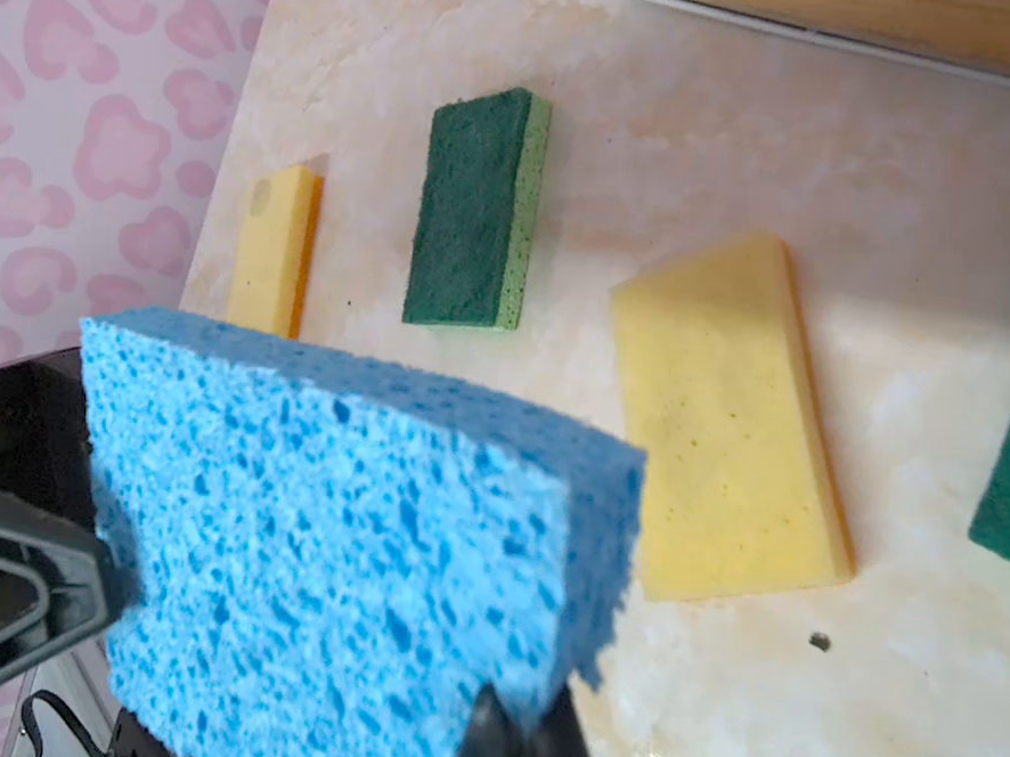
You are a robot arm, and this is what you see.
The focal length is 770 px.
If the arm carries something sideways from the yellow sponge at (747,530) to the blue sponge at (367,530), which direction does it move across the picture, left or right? Left.
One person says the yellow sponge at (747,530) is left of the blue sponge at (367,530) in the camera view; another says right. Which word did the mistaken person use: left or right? Left.
